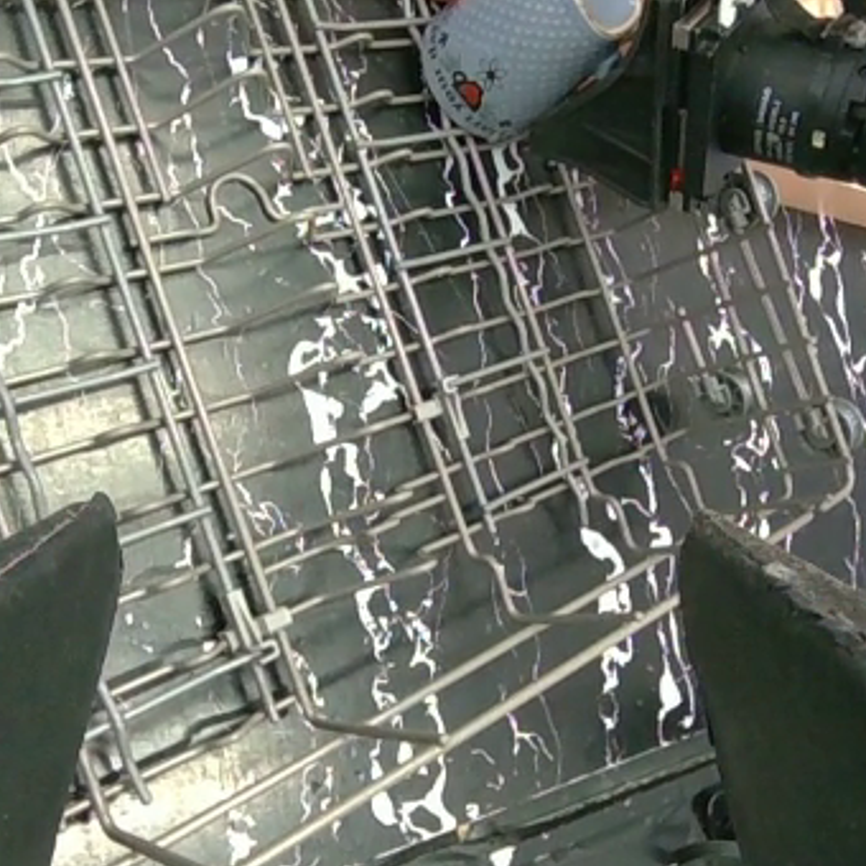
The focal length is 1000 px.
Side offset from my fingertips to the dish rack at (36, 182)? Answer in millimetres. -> 140 millimeters left
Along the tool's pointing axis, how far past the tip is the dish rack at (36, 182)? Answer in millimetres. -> 223 millimeters
